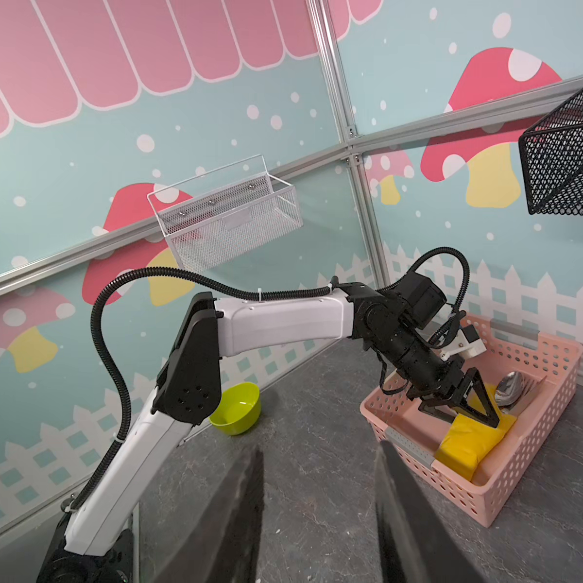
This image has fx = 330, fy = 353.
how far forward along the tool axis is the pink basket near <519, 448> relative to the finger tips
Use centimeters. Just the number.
20.7

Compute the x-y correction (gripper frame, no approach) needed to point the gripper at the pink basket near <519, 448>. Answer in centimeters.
right 25.1, down 26.8

